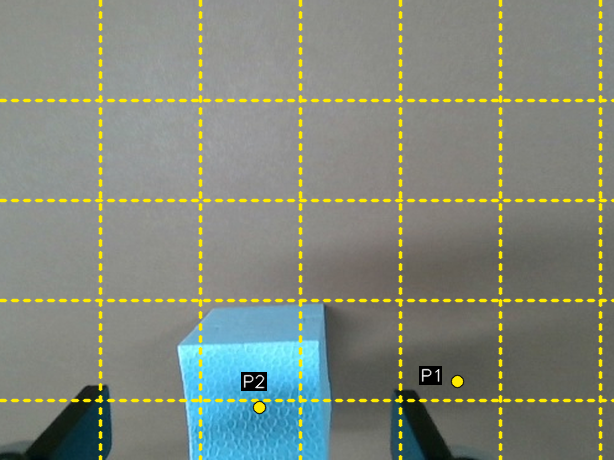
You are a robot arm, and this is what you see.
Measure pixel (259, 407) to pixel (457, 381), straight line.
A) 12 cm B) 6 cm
A) 12 cm

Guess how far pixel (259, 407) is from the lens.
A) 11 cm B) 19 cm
B) 19 cm

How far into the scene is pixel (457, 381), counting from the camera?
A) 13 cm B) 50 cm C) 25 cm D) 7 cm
C) 25 cm

